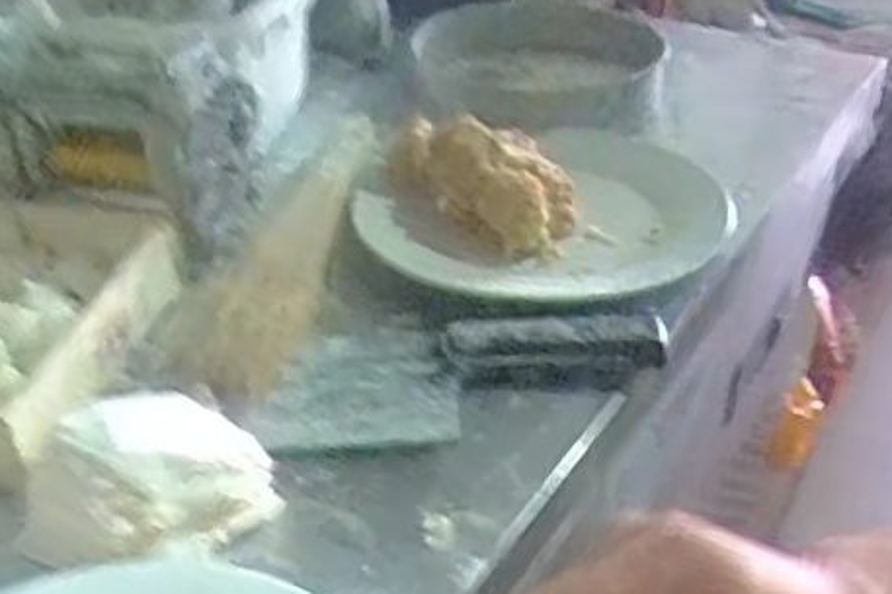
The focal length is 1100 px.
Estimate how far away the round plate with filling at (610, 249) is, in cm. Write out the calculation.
Edges: (360, 242), (732, 198)
True span ≈ 23.9 cm
Apparent span = √((732 - 360)² + (242 - 198)²) = 375 px
Depth = focal length · true span / apparent span = 1100 · 23.9 / 375 = 70.1 cm
